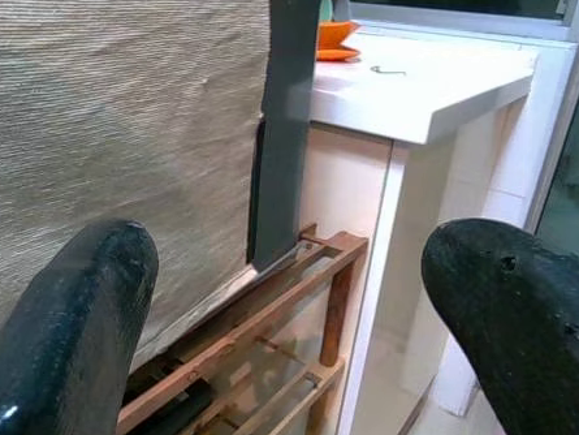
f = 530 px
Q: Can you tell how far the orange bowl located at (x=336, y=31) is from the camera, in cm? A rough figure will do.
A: around 85 centimetres
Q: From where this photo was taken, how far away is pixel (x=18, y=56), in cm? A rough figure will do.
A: around 22 centimetres
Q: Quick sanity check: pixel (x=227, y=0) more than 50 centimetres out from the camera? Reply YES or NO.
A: NO
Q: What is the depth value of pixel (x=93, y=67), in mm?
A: around 252 millimetres
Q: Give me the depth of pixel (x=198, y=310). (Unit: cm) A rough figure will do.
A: around 39 centimetres
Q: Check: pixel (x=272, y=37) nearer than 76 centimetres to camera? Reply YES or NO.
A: YES
